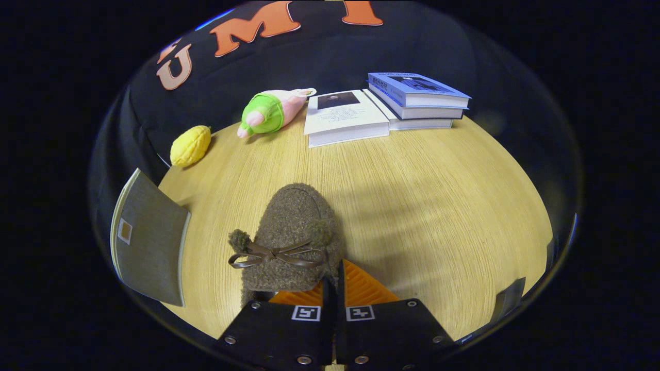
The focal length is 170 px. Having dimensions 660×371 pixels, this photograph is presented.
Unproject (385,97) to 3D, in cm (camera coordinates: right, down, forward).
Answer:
(11.7, -25.1, 31.9)

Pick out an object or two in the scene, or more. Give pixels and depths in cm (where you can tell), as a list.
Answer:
- grey flat panel (146,245)
- pompom (239,240): 11.3 cm
- desk (439,206): 20.2 cm
- white book (345,119): 31.1 cm
- thin bow (275,254): 11.3 cm
- yellow lemon-shaped toy (190,146)

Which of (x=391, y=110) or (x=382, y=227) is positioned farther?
(x=391, y=110)

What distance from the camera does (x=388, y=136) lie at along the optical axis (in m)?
0.309

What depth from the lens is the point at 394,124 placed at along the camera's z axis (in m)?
0.302

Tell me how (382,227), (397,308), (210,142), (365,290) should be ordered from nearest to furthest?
(397,308) → (365,290) → (382,227) → (210,142)

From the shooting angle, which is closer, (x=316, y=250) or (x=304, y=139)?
(x=316, y=250)

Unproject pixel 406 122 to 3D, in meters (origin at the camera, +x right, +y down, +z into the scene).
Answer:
(0.147, -0.163, 0.297)

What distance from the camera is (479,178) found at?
215mm

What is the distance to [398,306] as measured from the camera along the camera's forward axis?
63mm

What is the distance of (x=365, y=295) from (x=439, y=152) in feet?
0.968

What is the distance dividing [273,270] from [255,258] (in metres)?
0.020

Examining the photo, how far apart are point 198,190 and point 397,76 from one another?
0.614m

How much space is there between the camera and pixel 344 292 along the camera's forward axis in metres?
0.091

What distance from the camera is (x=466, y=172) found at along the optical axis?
0.749 ft

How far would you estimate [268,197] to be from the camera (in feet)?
0.881

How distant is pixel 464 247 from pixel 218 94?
0.938 metres

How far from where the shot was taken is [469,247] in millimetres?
153
